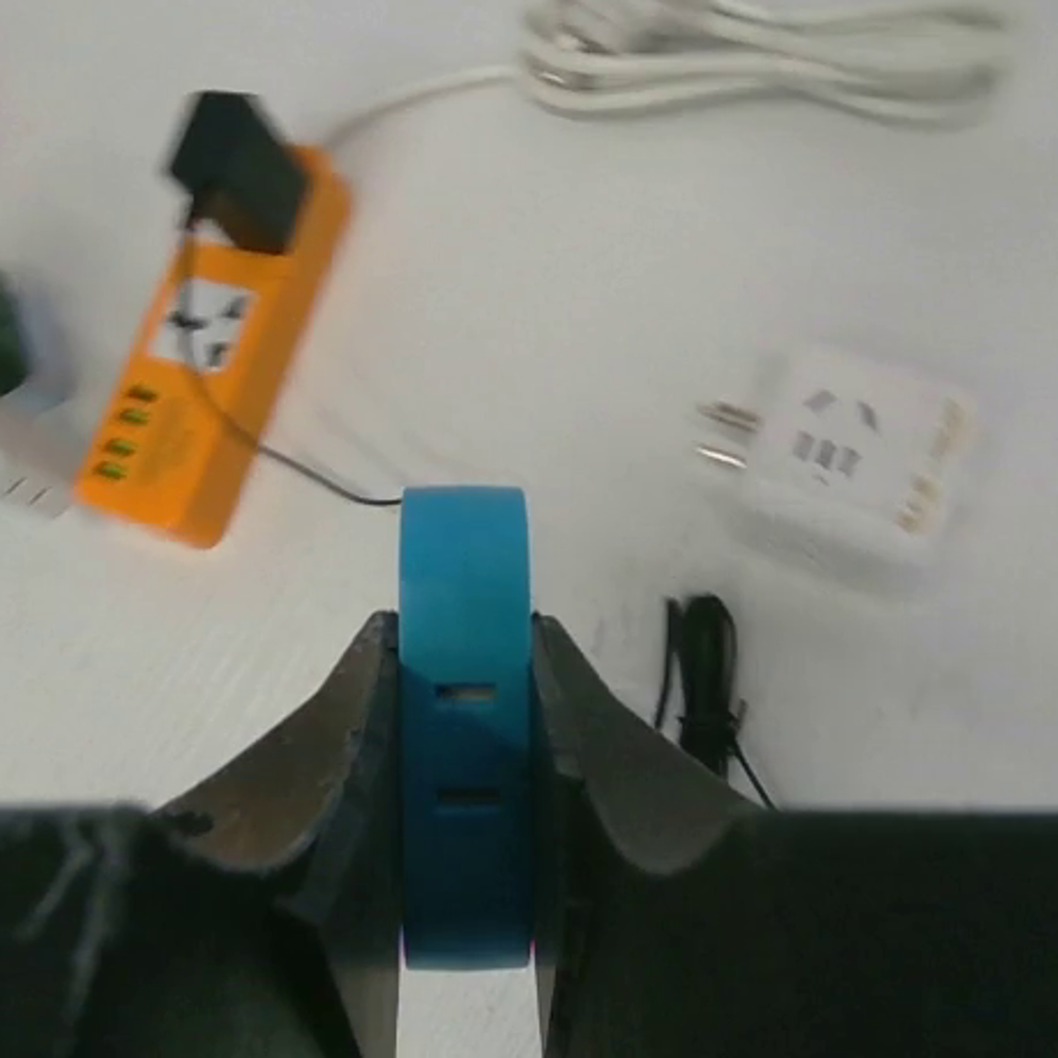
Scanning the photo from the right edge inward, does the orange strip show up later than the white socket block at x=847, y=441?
yes
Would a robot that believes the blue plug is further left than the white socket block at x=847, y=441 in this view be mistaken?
no
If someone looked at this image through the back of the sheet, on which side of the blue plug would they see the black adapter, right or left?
right
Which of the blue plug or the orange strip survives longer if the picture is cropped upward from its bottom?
the orange strip
